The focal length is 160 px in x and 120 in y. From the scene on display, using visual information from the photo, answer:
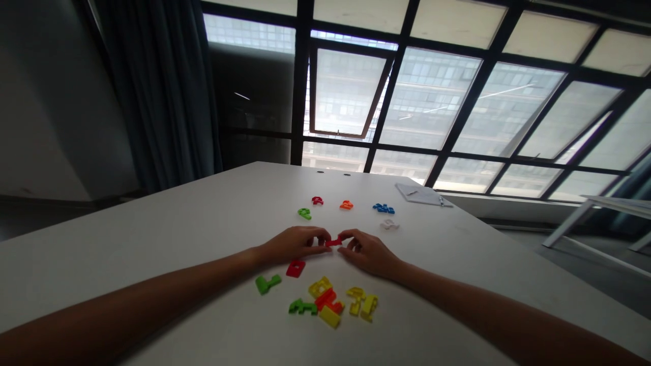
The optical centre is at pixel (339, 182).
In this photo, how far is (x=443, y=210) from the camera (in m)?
0.670

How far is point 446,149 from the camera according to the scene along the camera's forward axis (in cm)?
171.9

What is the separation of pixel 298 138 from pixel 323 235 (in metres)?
1.545

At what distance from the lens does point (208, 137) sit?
1.491 meters

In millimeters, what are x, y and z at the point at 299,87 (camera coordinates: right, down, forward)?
(-352, -1127, 1418)

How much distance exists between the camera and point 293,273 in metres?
0.301

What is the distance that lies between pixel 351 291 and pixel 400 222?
0.335 meters

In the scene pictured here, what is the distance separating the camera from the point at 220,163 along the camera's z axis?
5.674ft

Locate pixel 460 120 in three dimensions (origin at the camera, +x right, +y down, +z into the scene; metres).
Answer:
(1.201, -0.818, 1.563)

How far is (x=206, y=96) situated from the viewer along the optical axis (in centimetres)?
130.7

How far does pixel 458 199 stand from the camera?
194.0 cm

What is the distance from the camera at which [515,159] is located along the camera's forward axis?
1.894m

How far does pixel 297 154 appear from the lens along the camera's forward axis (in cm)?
170.6

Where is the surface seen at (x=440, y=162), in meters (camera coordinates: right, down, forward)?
(1.168, -0.309, 1.829)
